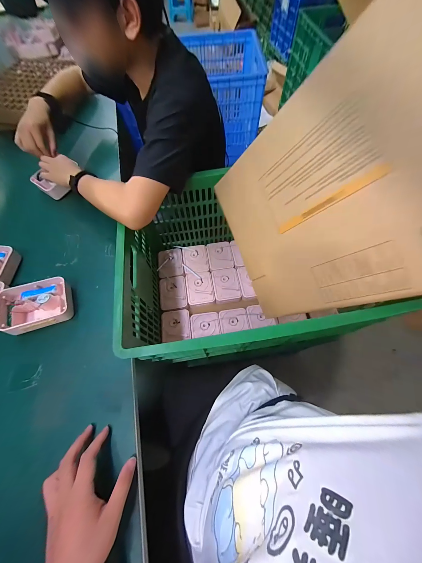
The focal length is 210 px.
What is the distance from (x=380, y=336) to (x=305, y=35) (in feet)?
5.26

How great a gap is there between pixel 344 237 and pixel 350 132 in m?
0.18

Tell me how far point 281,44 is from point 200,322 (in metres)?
2.35

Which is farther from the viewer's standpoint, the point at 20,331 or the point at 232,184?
the point at 232,184

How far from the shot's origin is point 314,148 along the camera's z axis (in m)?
0.39

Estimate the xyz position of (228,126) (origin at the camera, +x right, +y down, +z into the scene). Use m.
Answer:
(0.080, -0.732, 0.978)

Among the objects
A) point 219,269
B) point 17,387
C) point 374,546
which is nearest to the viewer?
point 374,546

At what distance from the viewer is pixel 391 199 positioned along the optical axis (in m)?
0.36

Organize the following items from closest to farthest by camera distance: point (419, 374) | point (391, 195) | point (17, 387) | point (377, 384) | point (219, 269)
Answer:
1. point (391, 195)
2. point (17, 387)
3. point (219, 269)
4. point (419, 374)
5. point (377, 384)

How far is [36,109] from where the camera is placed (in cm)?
57.6

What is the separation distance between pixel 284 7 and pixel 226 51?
1112 mm

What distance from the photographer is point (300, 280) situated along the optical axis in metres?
0.48

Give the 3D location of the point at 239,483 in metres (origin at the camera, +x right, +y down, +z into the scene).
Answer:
(0.042, 0.294, 0.303)

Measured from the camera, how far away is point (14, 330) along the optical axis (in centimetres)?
42.9

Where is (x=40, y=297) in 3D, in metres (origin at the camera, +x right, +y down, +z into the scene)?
(-0.369, 0.035, 0.449)

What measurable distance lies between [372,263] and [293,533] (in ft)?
1.21

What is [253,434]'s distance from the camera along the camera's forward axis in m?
0.36

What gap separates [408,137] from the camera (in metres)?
0.33

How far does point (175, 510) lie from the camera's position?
1.332 ft

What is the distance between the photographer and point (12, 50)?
2.921 feet

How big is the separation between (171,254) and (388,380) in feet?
3.84

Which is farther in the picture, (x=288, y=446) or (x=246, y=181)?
(x=246, y=181)
